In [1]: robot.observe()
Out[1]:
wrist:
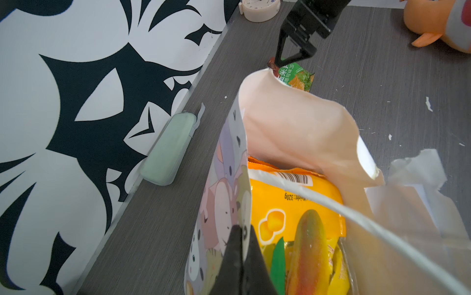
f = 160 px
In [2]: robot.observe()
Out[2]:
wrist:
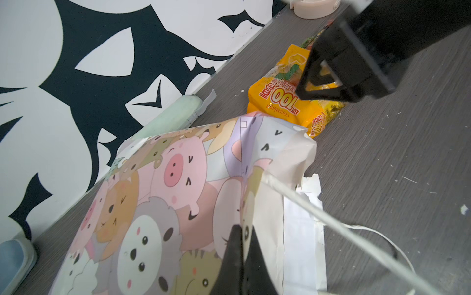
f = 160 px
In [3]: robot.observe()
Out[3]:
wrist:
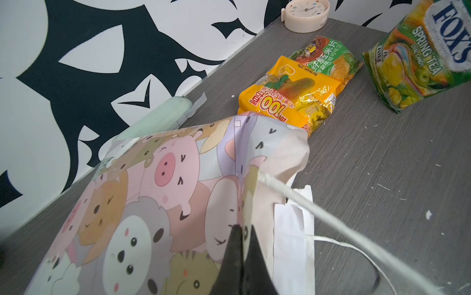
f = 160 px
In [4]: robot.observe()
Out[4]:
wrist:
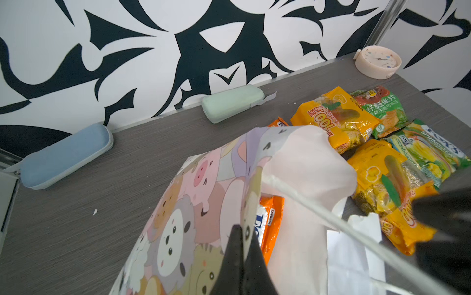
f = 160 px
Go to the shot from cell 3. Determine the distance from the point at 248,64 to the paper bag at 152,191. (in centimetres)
39.9
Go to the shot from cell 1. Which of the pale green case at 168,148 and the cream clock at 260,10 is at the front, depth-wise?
pale green case
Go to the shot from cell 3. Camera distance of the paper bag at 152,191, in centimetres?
15.2
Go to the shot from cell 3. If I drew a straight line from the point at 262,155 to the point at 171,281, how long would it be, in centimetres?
10.4
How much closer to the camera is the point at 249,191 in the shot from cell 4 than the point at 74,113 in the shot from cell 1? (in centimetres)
20.7
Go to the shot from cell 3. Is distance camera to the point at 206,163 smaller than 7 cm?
no
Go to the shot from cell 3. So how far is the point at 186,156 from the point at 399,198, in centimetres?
30.9
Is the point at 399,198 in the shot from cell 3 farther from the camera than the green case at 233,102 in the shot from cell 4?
no
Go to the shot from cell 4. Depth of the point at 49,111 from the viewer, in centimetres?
38.2
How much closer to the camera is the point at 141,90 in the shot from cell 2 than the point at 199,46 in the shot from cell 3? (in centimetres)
5.7
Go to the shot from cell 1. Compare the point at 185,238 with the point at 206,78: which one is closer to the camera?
point at 185,238
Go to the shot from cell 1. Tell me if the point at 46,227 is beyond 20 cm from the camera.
yes
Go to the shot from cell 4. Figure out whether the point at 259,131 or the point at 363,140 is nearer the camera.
point at 259,131
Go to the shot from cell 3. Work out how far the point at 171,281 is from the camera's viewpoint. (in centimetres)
11.4
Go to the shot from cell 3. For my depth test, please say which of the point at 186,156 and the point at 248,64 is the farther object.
point at 248,64
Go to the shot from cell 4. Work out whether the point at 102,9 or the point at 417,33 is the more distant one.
point at 417,33
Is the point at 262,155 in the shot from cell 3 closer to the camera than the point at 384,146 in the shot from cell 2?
yes
